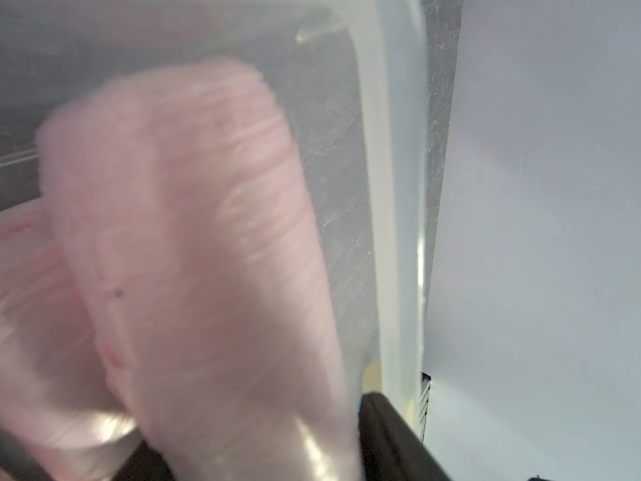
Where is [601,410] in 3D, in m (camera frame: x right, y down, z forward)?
(0.349, 0.201, 0.470)

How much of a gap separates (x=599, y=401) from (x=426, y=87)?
43.5cm

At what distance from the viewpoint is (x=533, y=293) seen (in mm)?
451

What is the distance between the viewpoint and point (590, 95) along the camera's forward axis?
1.155 feet

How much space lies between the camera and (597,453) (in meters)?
0.493

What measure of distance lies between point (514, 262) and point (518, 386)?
0.190 metres

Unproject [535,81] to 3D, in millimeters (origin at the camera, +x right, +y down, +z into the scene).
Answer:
(218, -155, 363)

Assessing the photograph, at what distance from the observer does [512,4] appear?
345mm

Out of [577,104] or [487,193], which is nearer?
[577,104]

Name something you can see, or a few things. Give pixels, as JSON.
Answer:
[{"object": "tilted pink roll", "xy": [199, 254]}]

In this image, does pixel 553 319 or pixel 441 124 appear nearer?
pixel 441 124

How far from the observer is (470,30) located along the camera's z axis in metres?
0.365

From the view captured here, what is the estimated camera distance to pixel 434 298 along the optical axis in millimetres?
521

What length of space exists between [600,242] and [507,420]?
0.982ft

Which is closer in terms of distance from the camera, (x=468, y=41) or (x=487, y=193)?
(x=468, y=41)

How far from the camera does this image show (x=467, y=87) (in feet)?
1.265

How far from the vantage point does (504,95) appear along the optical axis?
37.7cm

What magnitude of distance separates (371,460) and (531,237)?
0.417m
